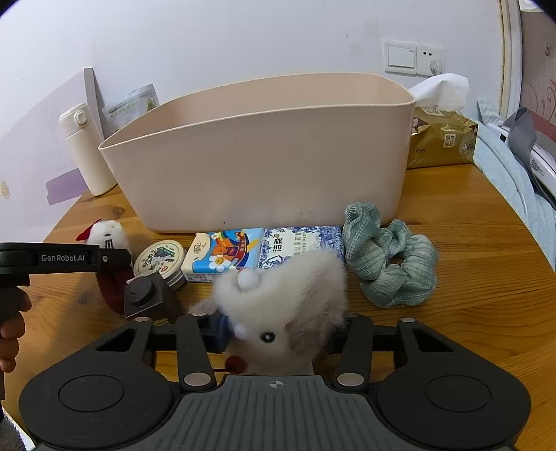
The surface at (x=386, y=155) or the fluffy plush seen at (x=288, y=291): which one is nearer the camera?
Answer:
Going with the fluffy plush seen at (x=288, y=291).
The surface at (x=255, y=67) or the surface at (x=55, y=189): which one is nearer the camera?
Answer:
Going with the surface at (x=255, y=67).
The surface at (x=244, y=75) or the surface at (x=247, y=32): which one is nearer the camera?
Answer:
Going with the surface at (x=247, y=32).
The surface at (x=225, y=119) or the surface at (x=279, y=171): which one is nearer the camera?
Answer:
Going with the surface at (x=225, y=119).
